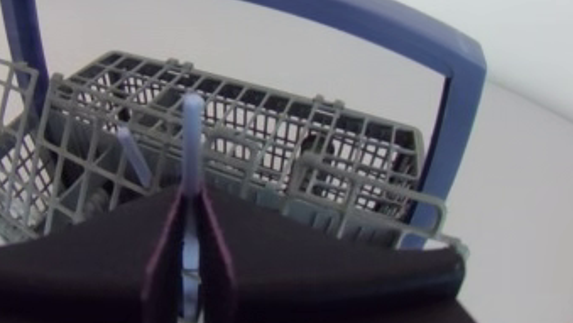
**What's the depth of point [460, 207] in this frame?**
331 millimeters

**What's the depth of point [516, 136] in this frame?**
411 millimeters

**What's the depth of point [501, 29] in this frame?**
456 millimeters

**What's the depth of point [372, 109] in this frame?**
420 millimeters

**What's the depth of point [467, 24] in this frame?**
479 millimeters

**What's the depth of point [122, 26] in this frame?**
515 millimeters

